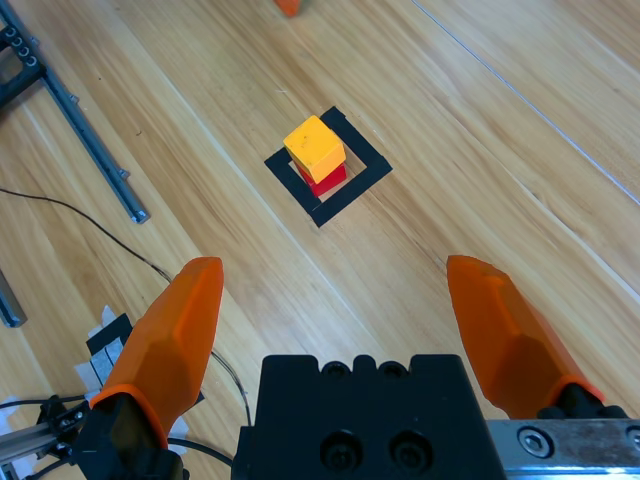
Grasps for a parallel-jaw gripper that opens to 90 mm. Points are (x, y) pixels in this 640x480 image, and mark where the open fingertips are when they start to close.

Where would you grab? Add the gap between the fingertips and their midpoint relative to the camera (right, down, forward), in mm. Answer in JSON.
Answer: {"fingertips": [[293, 176], [341, 136]], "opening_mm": 62, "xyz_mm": [-2, -90, 384]}

